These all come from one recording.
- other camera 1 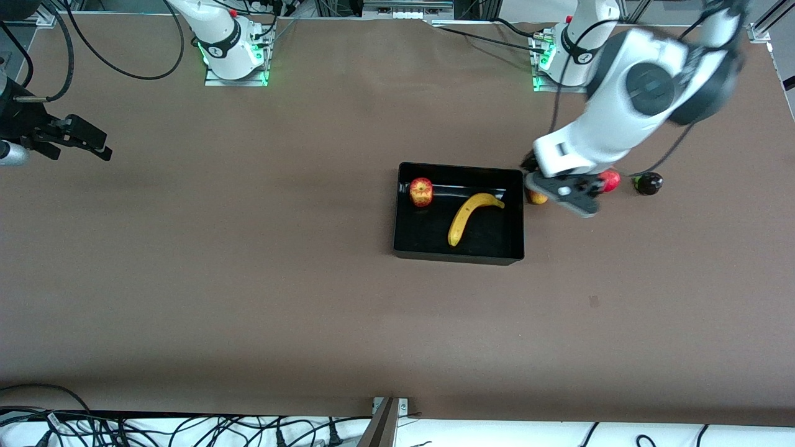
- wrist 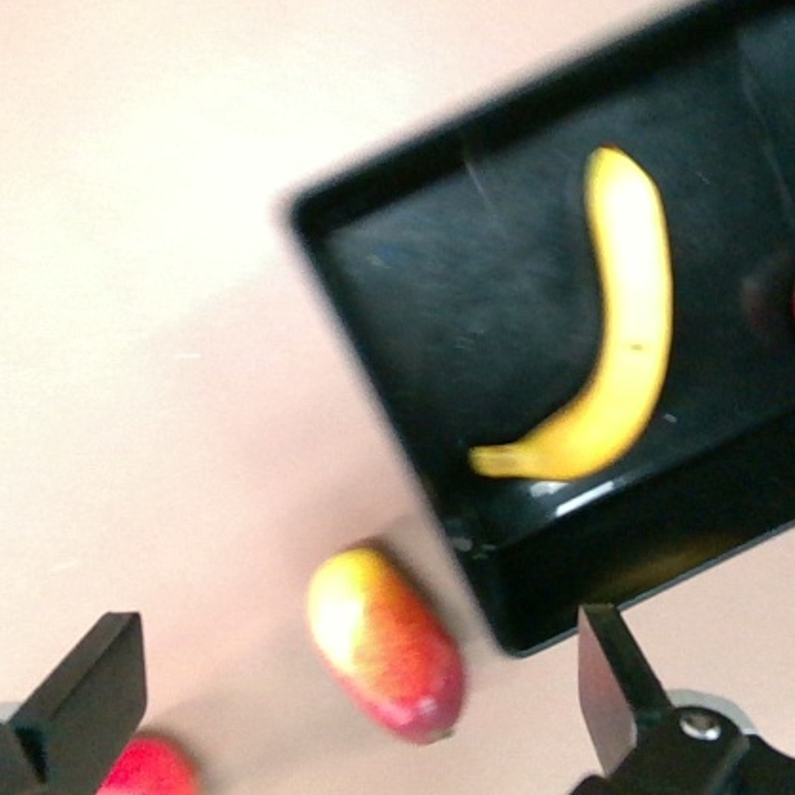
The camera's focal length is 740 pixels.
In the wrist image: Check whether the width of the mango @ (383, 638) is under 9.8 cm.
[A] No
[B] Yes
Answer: [B] Yes
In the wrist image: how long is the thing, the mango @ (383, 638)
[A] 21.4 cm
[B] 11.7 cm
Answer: [B] 11.7 cm
